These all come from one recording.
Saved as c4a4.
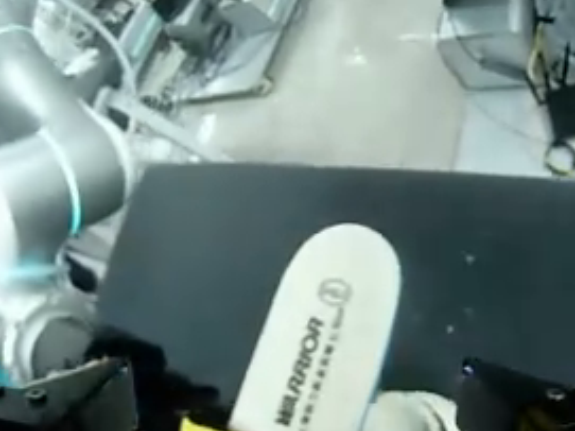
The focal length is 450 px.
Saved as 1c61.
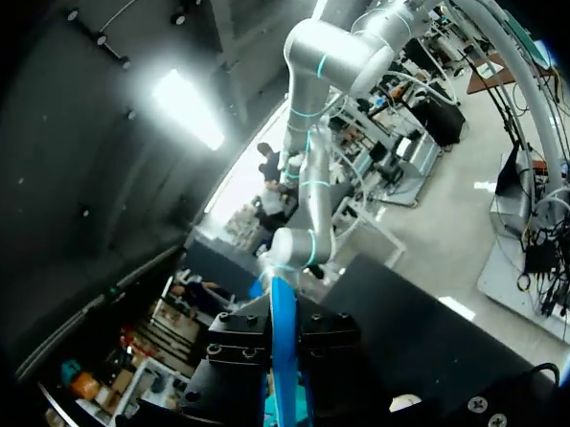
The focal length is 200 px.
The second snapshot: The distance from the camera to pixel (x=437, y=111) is 4.5 ft.
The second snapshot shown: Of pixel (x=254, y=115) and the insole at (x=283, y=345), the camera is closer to the insole at (x=283, y=345).
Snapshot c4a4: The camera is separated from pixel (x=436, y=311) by 1.0 ft.
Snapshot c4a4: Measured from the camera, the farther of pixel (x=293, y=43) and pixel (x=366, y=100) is pixel (x=293, y=43).
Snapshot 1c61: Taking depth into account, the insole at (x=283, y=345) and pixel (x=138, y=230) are 17.5 ft apart.
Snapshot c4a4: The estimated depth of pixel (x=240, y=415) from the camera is 0.7 ft.
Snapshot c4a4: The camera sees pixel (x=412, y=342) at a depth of 1.0 ft.
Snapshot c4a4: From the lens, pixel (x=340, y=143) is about 5.0 ft away.
